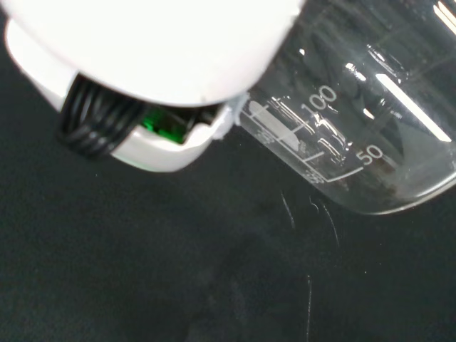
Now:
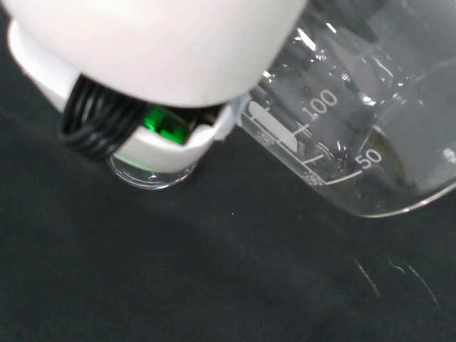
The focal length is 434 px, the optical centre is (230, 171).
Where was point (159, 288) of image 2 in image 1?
[85, 201]
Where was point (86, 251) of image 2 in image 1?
[3, 150]
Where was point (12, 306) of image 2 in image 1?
out of view
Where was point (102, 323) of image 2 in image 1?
[18, 230]
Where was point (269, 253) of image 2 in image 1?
[202, 180]
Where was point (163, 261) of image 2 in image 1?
[92, 174]
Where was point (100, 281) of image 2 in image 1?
[18, 185]
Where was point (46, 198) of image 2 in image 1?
out of view
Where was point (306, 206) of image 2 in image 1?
[244, 140]
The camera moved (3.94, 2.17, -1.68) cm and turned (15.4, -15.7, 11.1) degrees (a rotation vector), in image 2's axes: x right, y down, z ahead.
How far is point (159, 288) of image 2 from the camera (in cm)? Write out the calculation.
In image 1: (85, 201)
Lens distortion: small
With the camera's turn undone = (85, 201) rotated by (-15.4, 15.7, -11.1) degrees = (224, 336)
Parallax in x = 224 - 159 = 65 px
Pixels from centre = 224 - 230 = -6 px
Depth = (focal length · move right - pixels from centre · move ahead) / parallax = (434 · 3.94 - (-6) · (-1.68)) / 65 = (1709.96 - 10.08) / 65 = 1699.88 / 65 = 26.2 cm
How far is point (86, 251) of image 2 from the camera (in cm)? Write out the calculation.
In image 1: (3, 150)
Lens distortion: small
With the camera's turn undone = (3, 150) rotated by (-15.4, 15.7, -11.1) degrees = (145, 295)
Parallax in x = 145 - 86 = 59 px
Pixels from centre = 145 - 230 = -85 px
Depth = (focal length · move right - pixels from centre · move ahead) / parallax = (434 · 3.94 - (-85) · (-1.68)) / 59 = (1709.96 - 142.8) / 59 = 1567.16 / 59 = 26.6 cm
